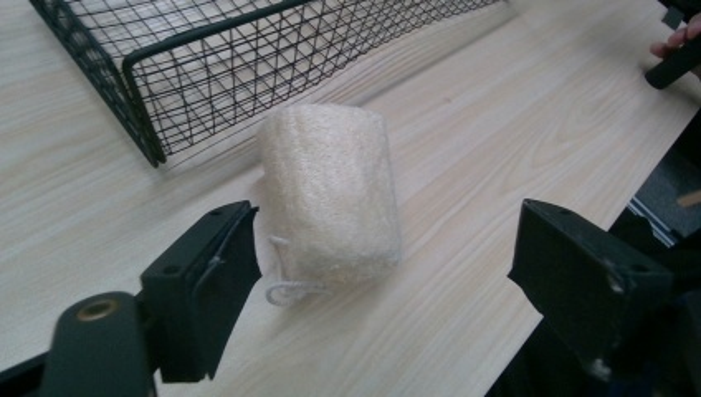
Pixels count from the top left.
The surface at [476, 358] sits 20 cm from the camera.
The depth of the surface at [215, 100] is 22 cm.
The surface at [696, 191] is farther from the camera than the surface at [343, 257] by 120 cm.
The straight-line distance between the surface at [215, 100] and the surface at [476, 358] is 22 cm.
The range from the camera to the surface at [0, 187] is 17 cm.
Of the two, the surface at [620, 58] and the surface at [500, 187], the one nearest the camera is the surface at [500, 187].
